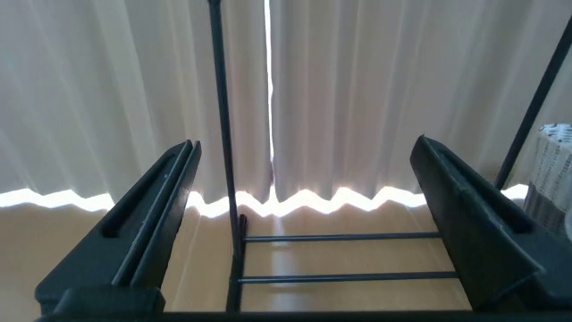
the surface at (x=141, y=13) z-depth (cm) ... 79
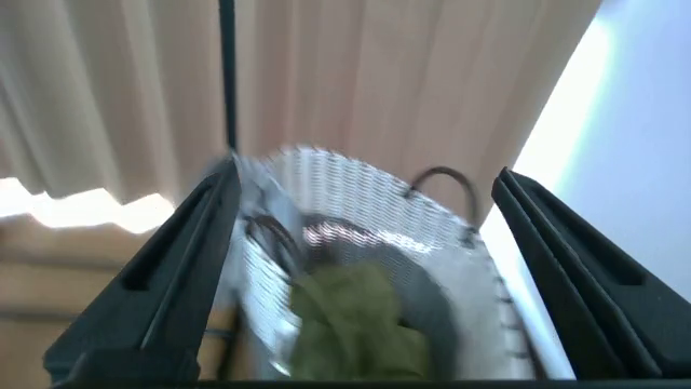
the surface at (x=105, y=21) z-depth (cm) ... 73
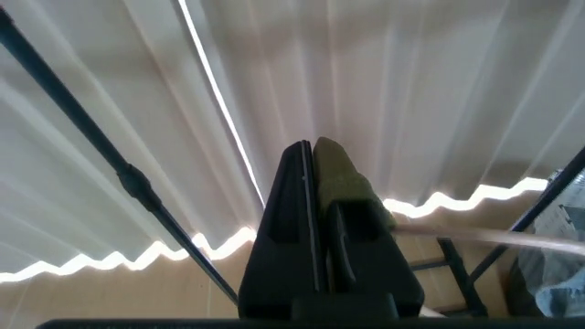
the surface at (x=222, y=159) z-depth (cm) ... 81
